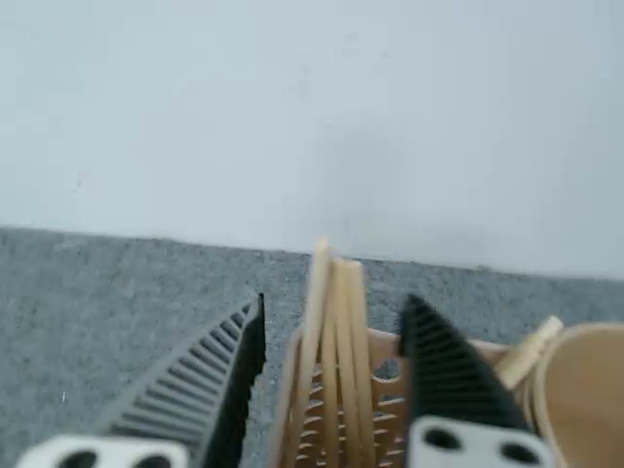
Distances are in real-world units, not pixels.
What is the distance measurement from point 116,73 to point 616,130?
39.4 centimetres

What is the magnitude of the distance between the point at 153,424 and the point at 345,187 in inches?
13.35

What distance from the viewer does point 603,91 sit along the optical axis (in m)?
0.334

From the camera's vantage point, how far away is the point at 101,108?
34.7 cm

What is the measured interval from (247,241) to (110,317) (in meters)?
0.146

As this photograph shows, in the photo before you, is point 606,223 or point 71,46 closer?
point 71,46

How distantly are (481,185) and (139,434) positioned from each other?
1.255 ft

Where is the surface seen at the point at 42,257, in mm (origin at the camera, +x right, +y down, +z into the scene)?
(-219, 18, 360)

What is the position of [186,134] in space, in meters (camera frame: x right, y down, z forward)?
(-0.102, -0.084, 0.363)

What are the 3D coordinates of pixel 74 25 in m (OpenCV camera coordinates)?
(-0.163, -0.144, 0.304)

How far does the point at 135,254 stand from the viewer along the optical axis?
1.211ft

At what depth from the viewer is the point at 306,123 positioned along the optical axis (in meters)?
0.358

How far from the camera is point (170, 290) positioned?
34.7 cm

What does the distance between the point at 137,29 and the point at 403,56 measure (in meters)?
0.188

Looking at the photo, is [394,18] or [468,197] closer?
[394,18]

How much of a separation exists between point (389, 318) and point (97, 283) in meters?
0.231

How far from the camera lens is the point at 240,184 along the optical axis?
0.399 metres

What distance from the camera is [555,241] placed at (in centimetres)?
44.2

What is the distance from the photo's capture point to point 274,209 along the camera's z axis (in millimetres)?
416

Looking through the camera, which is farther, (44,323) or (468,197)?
(468,197)

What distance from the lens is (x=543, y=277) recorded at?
0.403 m
